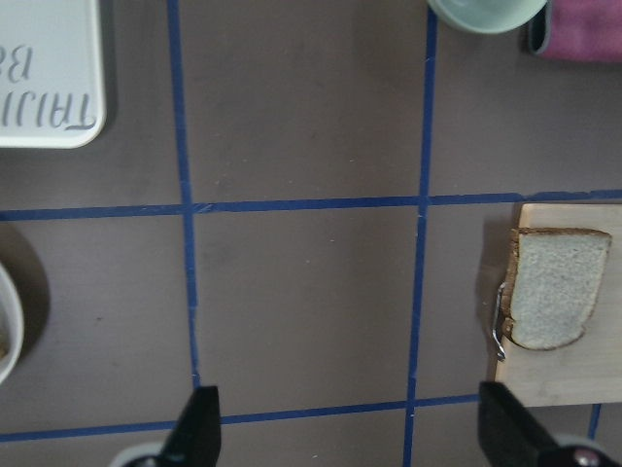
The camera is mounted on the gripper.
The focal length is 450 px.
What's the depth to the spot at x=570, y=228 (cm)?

Estimated at 47.6 centimetres.

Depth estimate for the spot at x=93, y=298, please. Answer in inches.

Around 17.7 inches.

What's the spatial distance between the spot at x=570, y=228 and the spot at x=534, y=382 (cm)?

I'd say 18.5 centimetres.

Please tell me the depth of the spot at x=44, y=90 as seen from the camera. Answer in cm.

Its depth is about 39.9 centimetres.

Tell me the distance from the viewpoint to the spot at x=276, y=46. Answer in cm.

The spot at x=276, y=46 sits about 41.4 centimetres away.

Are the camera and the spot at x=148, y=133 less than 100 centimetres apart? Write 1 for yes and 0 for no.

1

